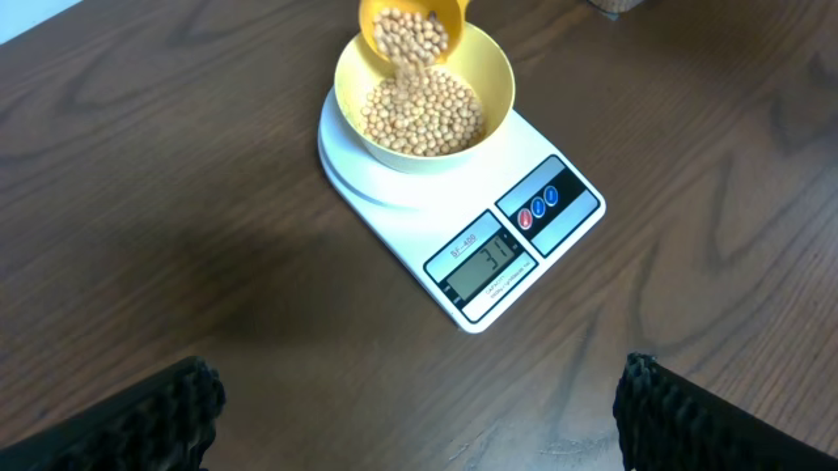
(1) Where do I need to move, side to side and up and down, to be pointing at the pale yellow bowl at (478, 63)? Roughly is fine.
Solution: right by 0.04 m, up by 0.05 m
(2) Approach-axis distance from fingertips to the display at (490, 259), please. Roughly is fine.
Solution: around 0.20 m
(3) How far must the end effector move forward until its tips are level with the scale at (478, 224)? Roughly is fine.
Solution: around 0.21 m
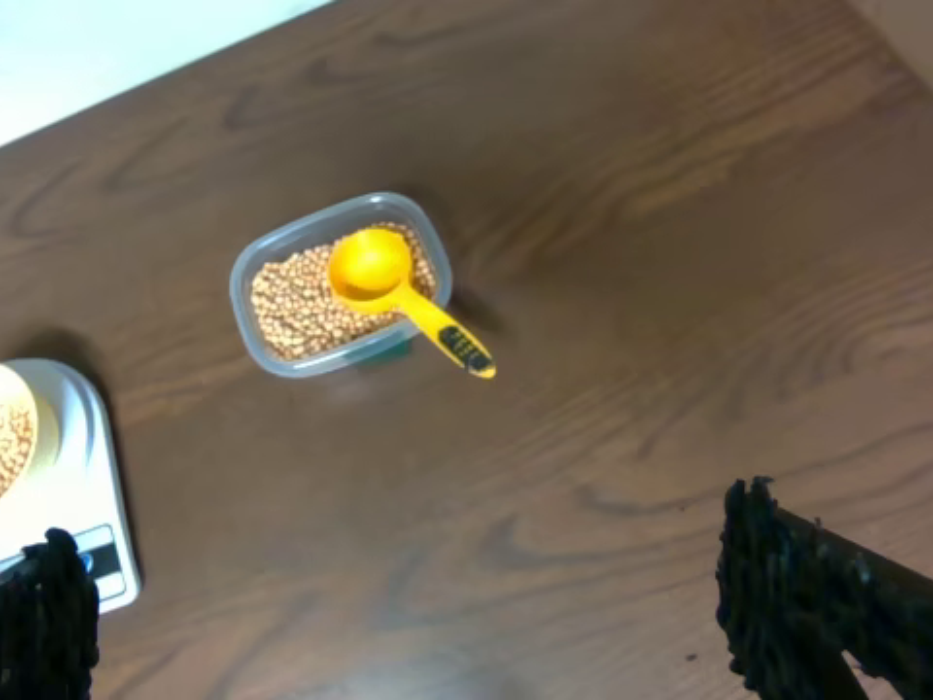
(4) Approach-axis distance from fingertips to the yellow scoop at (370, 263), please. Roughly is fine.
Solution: around 0.39 m
